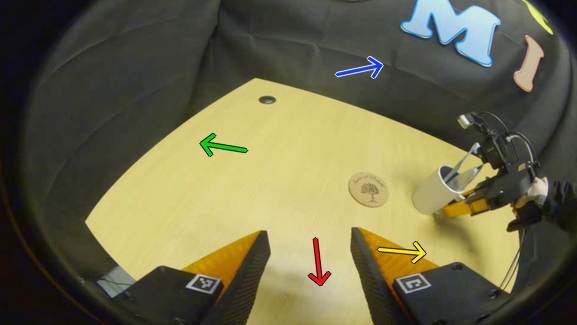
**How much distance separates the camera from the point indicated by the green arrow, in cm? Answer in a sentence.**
It's 45.2 cm away.

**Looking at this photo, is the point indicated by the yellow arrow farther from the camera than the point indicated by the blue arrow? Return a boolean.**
False

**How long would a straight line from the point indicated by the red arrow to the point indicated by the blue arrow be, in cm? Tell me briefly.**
86.0 cm

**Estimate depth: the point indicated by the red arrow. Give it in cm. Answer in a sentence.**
The depth is 25.9 cm.

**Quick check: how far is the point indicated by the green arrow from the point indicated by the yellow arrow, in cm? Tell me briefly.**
Around 60.3 cm.

